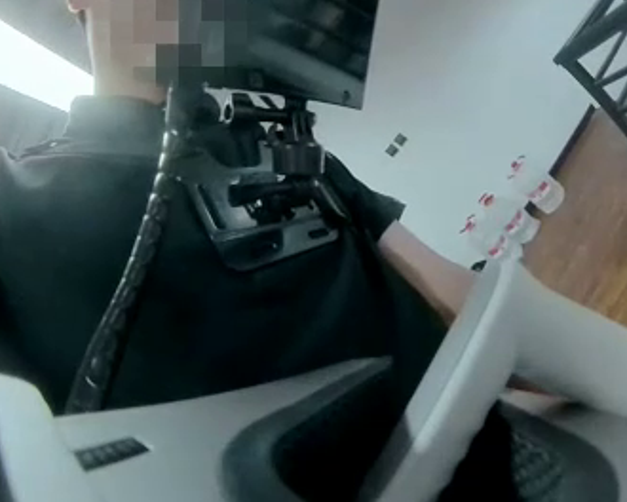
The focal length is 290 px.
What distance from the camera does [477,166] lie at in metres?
2.088

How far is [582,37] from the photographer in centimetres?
62.1

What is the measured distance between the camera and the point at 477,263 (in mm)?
2171

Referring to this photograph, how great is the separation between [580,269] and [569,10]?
2.940 meters

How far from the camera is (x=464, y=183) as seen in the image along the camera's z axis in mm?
2138

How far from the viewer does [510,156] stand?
2.010 m

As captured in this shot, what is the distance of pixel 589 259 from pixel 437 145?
1.510m

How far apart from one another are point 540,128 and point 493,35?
102.2 centimetres

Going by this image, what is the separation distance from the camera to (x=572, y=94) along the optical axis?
1.762 meters

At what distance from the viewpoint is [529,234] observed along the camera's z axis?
187.0 centimetres

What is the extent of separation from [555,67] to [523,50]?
1.303 ft

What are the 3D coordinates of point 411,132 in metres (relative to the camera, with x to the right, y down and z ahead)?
(0.769, -1.000, 2.173)

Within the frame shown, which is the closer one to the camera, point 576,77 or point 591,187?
point 576,77

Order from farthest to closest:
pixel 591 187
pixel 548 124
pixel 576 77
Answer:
pixel 548 124
pixel 591 187
pixel 576 77

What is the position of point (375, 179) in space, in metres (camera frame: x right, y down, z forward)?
(0.489, -0.591, 2.302)

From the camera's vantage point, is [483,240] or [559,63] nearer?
[559,63]

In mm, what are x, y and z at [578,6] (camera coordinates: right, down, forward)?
(2602, -2716, 1534)

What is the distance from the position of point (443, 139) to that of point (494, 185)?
599 millimetres

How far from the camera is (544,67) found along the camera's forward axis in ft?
5.865

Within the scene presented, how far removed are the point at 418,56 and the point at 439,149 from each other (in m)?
0.870

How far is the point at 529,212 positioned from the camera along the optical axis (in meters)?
1.961

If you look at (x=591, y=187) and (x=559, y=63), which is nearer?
(x=559, y=63)

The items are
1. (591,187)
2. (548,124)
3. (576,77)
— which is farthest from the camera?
(548,124)
